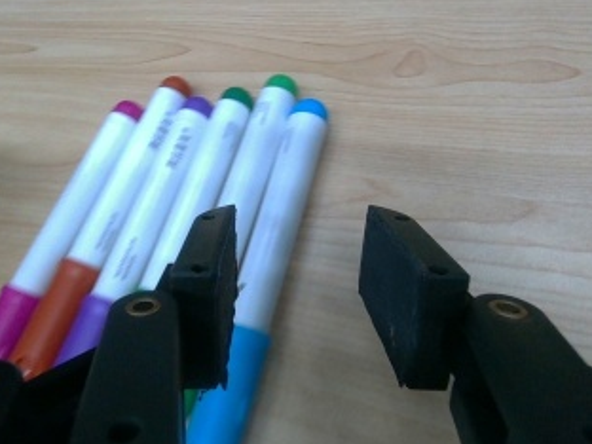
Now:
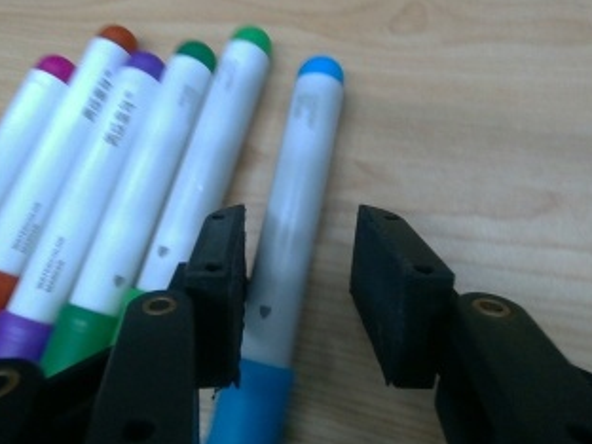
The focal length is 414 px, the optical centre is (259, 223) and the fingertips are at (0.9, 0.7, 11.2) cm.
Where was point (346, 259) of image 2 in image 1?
[354, 260]
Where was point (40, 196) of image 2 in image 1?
[117, 208]
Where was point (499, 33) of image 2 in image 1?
[486, 73]
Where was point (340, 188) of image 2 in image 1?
[350, 200]
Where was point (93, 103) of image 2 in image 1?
[158, 136]
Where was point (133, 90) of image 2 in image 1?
[189, 126]
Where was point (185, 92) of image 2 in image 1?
[228, 126]
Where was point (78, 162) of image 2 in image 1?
[146, 181]
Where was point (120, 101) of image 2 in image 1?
[178, 135]
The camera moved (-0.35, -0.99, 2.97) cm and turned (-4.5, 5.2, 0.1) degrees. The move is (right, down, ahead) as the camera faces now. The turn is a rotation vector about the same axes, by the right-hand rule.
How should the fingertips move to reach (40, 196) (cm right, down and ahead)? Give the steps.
In image 1: (117, 208)
Lens distortion: small
Without the rotation = (117, 208) rotated by (4.5, -5.2, -0.1) degrees = (72, 174)
Parallax in x = 72 - 40 = 32 px
Pixels from centre = 72 - 259 = -187 px
Depth = (focal length * move right - pixels from centre * move ahead) / parallax = (414 * (-0.35) - (-187) * 2.97) / 32 = (-144.9 - (-555.39)) / 32 = 410.49 / 32 = 12.8 cm
Right of the camera = (x - centre x) * depth / focal length = (40 - 259) * 12.8 / 414 = -6.8 cm
Down from the camera = (y - centre y) * depth / focal length = (196 - 223) * 12.8 / 414 = -0.8 cm
Offset = (right, down, depth) - fingertips = (-6.8, -0.8, 12.8) - (0.9, 0.7, 11.2) = (-7.7, -1.5, 1.6) cm
Between the fingers? no
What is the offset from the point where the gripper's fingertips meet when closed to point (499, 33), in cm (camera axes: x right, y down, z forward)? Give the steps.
In image 1: (486, 73)
Lens distortion: small
Without the rotation = (486, 73) rotated by (4.5, -5.2, -0.1) degrees = (445, 42)
Parallax in x = 445 - 499 = -54 px
Pixels from centre = 445 - 259 = 186 px
Depth = (focal length * move right - pixels from centre * move ahead) / parallax = (414 * (-0.35) - 186 * 2.97) / (-54) = (-144.9 - 552.42) / (-54) = -697.32 / (-54) = 12.9 cm
Right of the camera = (x - centre x) * depth / focal length = (499 - 259) * 12.9 / 414 = 7.5 cm
Down from the camera = (y - centre y) * depth / focal length = (33 - 223) * 12.9 / 414 = -5.9 cm
Offset = (right, down, depth) - fingertips = (7.5, -5.9, 12.9) - (0.9, 0.7, 11.2) = (6.6, -6.6, 1.7) cm
Between the fingers? no
